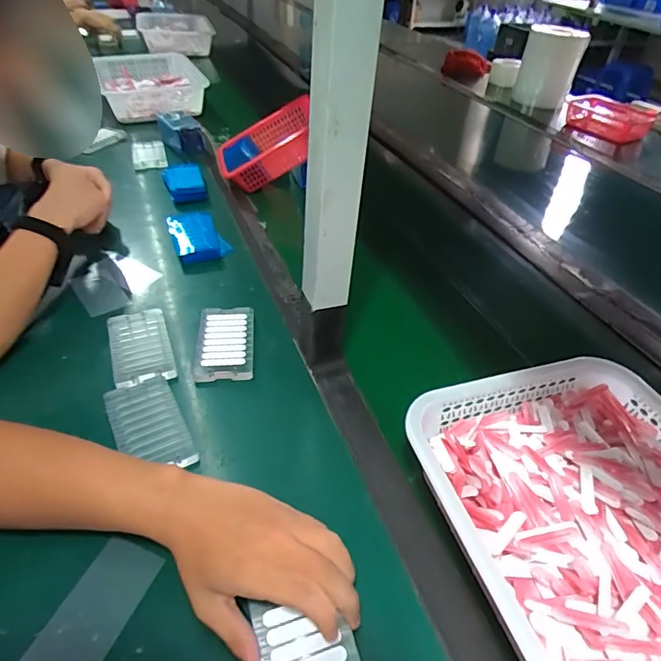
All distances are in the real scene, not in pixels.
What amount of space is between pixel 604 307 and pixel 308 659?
2.130ft

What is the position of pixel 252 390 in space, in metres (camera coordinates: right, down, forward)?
(-0.090, 0.070, 0.553)

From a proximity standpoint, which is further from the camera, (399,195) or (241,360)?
(399,195)

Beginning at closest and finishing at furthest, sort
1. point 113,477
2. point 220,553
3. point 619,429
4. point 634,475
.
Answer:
point 220,553 < point 113,477 < point 634,475 < point 619,429

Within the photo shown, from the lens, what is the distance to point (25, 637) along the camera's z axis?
0.36m

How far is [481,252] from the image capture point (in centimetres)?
84.5

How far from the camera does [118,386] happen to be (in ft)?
1.74

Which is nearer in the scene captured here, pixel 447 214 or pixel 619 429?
pixel 619 429

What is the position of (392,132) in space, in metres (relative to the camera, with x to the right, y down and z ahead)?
(0.163, -0.522, 1.261)

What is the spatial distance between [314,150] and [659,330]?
574 mm

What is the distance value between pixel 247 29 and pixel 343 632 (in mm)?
2310

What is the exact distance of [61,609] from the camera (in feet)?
1.23

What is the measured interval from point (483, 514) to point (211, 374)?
326 mm

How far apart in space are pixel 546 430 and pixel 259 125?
2.694 feet

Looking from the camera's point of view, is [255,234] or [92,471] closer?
[92,471]

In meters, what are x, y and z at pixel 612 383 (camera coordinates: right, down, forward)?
(0.302, 0.056, 0.511)

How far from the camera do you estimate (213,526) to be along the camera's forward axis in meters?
0.35

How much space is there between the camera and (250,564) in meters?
0.33

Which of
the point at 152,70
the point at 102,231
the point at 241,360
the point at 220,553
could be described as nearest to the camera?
the point at 220,553

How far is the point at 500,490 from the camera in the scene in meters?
0.40

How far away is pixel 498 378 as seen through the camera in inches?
19.00

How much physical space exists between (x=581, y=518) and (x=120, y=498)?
37.4 cm

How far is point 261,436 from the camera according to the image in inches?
19.86
